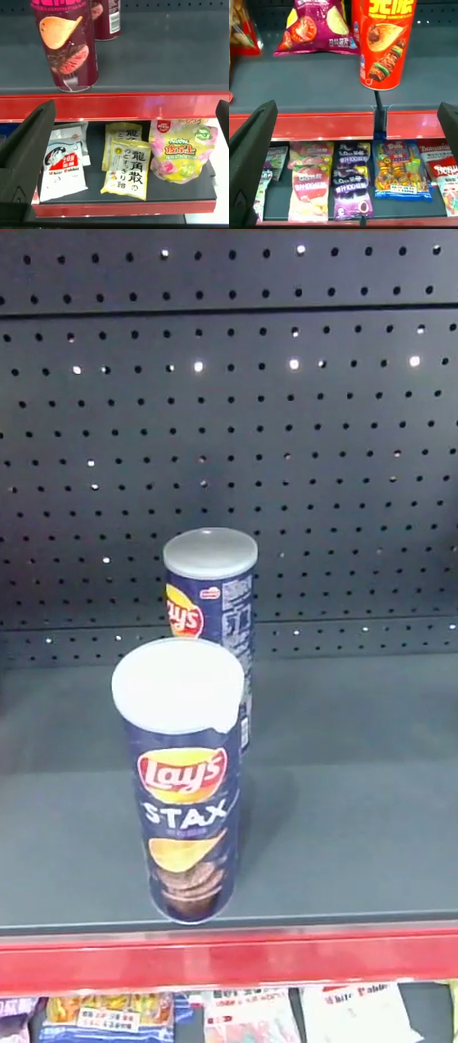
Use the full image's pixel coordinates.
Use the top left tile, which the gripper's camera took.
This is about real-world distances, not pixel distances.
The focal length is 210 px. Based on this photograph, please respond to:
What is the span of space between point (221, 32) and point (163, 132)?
26.7 centimetres

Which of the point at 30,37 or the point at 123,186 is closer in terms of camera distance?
the point at 30,37

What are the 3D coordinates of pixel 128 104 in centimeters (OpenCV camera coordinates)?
(2.0, -1.3, 29.1)

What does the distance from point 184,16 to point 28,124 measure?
47.9 centimetres

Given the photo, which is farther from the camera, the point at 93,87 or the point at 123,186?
the point at 123,186

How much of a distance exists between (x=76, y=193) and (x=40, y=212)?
11.6cm

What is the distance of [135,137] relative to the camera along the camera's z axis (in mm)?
714

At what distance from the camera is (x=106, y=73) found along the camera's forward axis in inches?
12.46

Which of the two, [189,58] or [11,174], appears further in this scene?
[189,58]

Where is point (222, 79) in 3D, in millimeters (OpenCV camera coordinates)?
(155, -49, 295)

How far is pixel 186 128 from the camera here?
536 millimetres

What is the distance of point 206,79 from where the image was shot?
29.7cm

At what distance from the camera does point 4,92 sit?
0.992 feet

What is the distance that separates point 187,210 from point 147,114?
450 millimetres

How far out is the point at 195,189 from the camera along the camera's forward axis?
2.003 ft

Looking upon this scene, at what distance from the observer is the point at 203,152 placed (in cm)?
54.2

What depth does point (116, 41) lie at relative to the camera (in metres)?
0.394

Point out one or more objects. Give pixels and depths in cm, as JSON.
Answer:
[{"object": "maroon chip can", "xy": [67, 44], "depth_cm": 23.6}]
